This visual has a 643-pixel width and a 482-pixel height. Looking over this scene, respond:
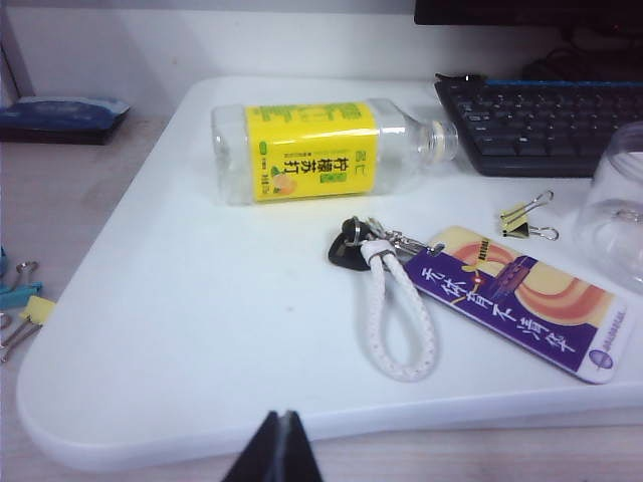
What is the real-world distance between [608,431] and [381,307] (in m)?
0.15

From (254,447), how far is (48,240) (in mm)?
359

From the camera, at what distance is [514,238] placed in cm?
29.6

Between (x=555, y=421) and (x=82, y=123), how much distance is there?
525 millimetres

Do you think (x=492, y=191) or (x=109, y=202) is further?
(x=109, y=202)

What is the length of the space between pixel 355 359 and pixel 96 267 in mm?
156

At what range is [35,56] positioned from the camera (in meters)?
0.54

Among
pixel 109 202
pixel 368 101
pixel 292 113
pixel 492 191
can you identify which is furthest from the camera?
pixel 109 202

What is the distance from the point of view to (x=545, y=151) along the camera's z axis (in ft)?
1.18

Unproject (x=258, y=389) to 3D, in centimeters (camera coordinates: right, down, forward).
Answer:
(-3.1, 6.4, 19.8)

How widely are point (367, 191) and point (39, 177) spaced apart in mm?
338

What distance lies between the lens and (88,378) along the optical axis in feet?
0.65

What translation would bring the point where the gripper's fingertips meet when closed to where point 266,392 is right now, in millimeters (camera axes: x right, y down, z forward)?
(-18, 27, 102)

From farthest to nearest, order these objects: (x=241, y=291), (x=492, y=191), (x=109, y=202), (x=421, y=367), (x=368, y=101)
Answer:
(x=109, y=202) → (x=492, y=191) → (x=368, y=101) → (x=241, y=291) → (x=421, y=367)

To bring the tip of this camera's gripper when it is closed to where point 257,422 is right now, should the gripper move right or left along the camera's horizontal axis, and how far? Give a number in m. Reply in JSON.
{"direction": "left", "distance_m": 0.020}

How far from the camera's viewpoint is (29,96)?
55.3 centimetres

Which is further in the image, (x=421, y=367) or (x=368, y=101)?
(x=368, y=101)

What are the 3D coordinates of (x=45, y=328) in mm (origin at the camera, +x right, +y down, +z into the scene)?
(-137, 42, 221)

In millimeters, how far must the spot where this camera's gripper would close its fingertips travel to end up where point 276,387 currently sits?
108

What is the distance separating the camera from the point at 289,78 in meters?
0.55

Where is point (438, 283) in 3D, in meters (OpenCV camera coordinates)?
(0.059, 0.022, 0.247)

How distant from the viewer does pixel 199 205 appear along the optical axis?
1.032 feet

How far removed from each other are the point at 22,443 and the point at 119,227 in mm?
128

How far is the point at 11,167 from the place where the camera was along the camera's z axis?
18.31 inches

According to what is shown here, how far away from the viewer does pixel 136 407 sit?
0.19 meters

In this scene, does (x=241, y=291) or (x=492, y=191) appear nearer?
(x=241, y=291)

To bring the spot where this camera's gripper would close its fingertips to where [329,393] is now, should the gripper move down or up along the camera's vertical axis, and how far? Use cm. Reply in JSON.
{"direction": "down", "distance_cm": 2.7}
